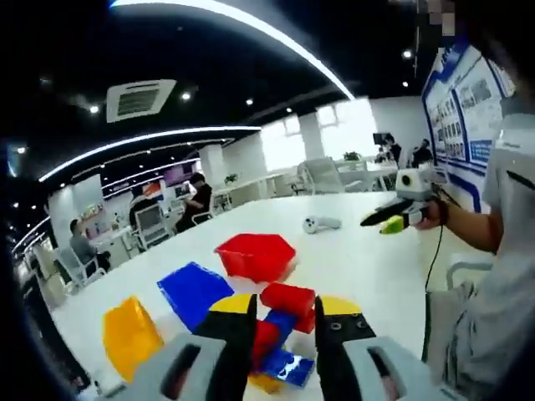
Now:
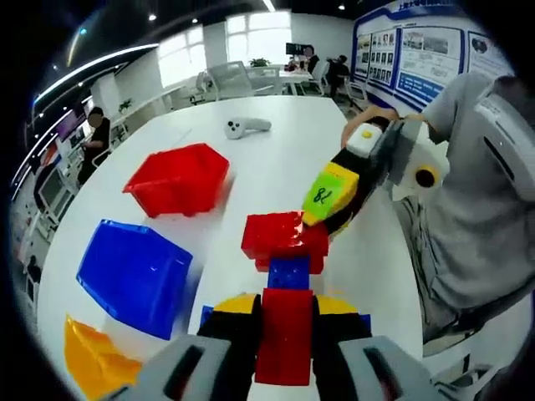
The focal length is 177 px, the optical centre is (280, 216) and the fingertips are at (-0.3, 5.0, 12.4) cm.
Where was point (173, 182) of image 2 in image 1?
[248, 256]
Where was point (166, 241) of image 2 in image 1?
[231, 287]
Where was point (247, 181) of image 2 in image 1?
[305, 269]
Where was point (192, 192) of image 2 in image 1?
[261, 267]
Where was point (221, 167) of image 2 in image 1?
[288, 254]
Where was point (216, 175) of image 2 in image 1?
[281, 259]
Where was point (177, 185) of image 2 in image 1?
[250, 258]
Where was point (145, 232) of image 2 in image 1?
[219, 279]
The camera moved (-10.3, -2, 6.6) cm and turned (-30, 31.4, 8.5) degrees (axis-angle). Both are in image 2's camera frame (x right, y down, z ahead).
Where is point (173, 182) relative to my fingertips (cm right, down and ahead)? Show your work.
Match in image 1: (248, 256)
Lens distortion: too large to triangulate
Depth by eye: about 21.1 cm
Right of the camera: about -15.0 cm
Down from the camera: about -4.8 cm
From the fingertips = (right, down, depth) - fingertips = (-15.0, -4.8, 21.1) - (-0.3, 5.0, 12.4) = (-14.7, -9.8, 8.7) cm
Is that point where the fingertips would close? no
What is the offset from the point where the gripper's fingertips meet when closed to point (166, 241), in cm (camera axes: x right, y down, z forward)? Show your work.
Match in image 1: (231, 287)
Lens distortion: too large to triangulate
Depth by eye: about 17.6 cm
Right of the camera: about -13.5 cm
Down from the camera: about 2.9 cm
From the fingertips = (right, down, depth) - fingertips = (-13.5, 2.9, 17.6) - (-0.3, 5.0, 12.4) = (-13.2, -2.1, 5.2) cm
Is that point where the fingertips would close? no
